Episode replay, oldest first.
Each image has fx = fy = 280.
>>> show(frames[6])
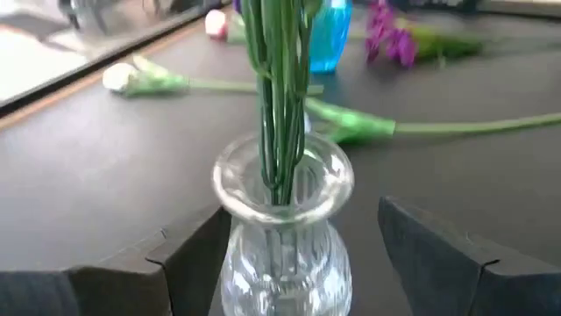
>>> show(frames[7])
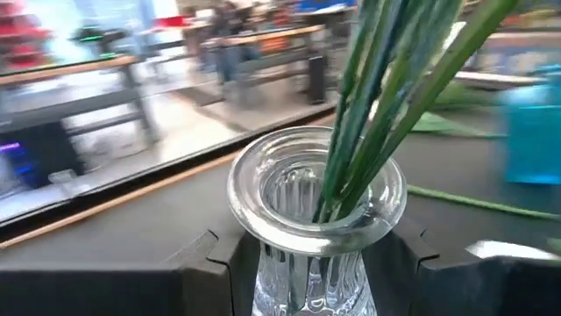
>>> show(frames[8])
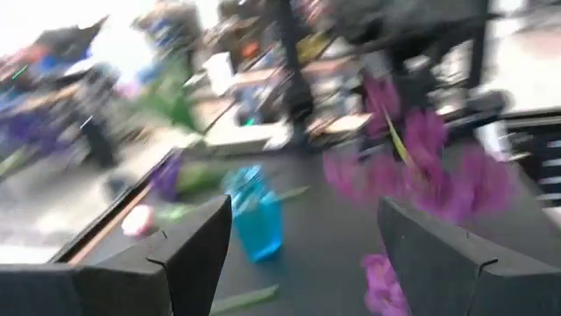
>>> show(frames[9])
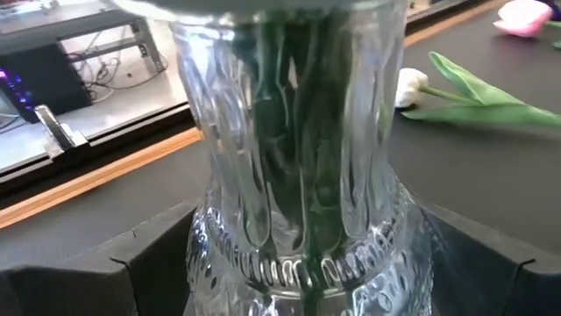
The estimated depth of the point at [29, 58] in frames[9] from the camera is 213.9 cm.
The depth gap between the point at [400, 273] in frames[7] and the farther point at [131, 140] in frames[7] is 312.6 cm.
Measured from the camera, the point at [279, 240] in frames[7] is 7.7 cm away.
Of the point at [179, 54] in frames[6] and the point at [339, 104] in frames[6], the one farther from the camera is the point at [179, 54] in frames[6].
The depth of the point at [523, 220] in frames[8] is 38.1 cm.
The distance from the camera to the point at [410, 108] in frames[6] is 35.2 cm.
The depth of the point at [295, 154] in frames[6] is 9.7 cm.
